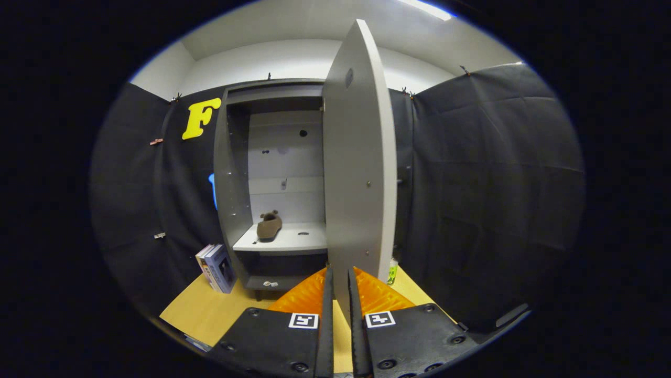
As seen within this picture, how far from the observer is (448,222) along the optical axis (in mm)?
890

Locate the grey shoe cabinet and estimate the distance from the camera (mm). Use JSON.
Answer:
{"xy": [230, 173], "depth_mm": 516}

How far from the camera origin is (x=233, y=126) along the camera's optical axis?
49.0 cm

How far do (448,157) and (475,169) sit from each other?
21.8cm

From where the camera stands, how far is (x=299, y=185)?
763 mm

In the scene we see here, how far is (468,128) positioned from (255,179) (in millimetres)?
1179

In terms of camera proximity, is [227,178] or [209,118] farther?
[209,118]

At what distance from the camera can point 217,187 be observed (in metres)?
0.417

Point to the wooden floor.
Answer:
(209, 310)

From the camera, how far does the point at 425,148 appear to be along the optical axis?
3.502 feet

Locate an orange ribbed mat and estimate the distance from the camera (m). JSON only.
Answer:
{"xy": [301, 296], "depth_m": 0.092}

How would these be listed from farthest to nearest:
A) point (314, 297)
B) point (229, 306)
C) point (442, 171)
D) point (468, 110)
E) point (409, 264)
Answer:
point (409, 264) > point (442, 171) > point (468, 110) > point (229, 306) > point (314, 297)

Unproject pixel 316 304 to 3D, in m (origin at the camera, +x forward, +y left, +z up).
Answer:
(0.084, 0.014, -0.075)

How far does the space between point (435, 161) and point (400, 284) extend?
87.7cm

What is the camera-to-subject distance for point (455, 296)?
0.708 m

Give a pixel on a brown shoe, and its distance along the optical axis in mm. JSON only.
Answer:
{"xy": [269, 226], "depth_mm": 545}

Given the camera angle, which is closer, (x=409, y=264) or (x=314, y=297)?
(x=314, y=297)

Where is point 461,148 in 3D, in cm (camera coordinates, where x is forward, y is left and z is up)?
(78.5, -71.0, 31.7)

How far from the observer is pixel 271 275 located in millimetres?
595

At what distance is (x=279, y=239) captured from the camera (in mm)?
570

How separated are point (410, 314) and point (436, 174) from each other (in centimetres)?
112.9
